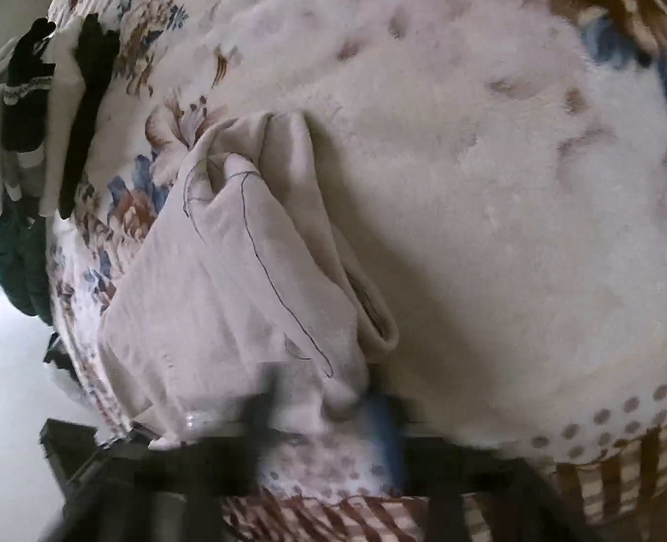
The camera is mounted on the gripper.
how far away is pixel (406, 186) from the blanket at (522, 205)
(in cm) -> 5.3
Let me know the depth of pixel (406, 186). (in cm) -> 13.2
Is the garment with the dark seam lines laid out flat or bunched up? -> It is bunched up and loosely folded over itself.
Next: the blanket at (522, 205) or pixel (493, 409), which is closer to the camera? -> blanket at (522, 205)
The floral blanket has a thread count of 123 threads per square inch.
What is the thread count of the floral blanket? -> 123 threads per square inch
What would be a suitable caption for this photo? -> A crumpled light-coloured garment lies on a floral blanket, seen from a gripper's camera.
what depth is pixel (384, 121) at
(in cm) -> 12.8
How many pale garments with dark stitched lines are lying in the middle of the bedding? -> There is one.
